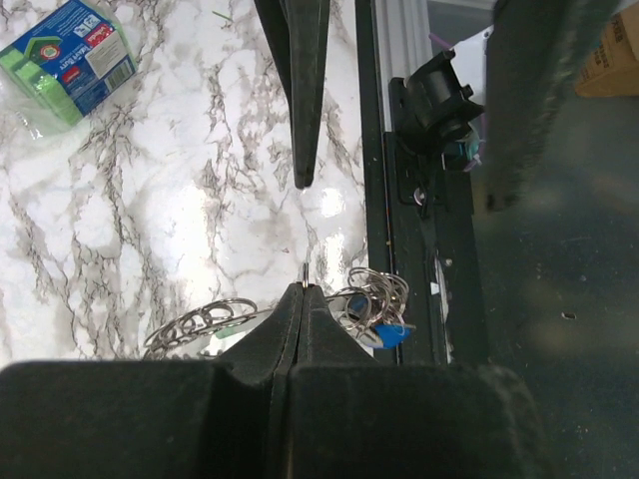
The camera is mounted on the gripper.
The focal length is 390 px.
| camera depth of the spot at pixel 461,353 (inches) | 20.1 |
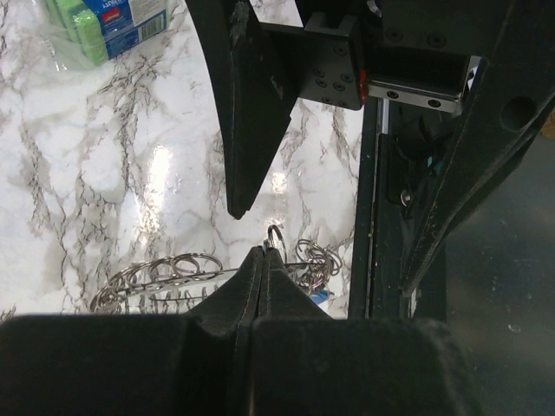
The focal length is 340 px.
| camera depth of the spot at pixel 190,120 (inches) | 17.4 |
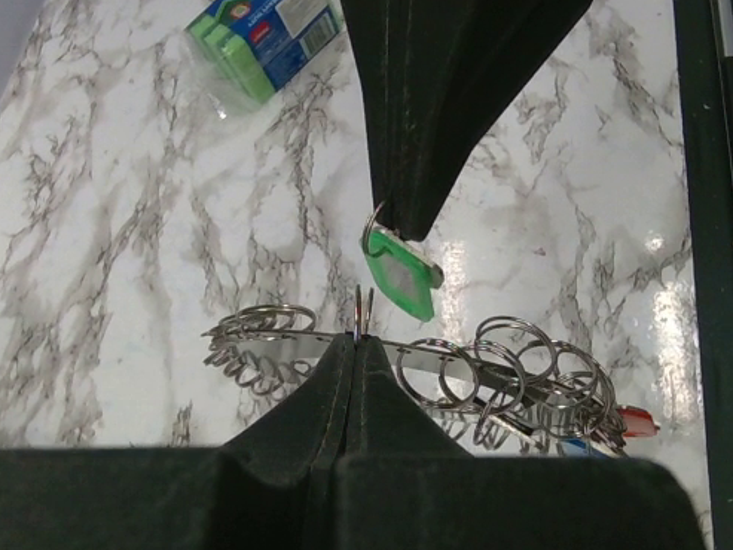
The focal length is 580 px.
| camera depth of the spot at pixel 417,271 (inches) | 6.2 |
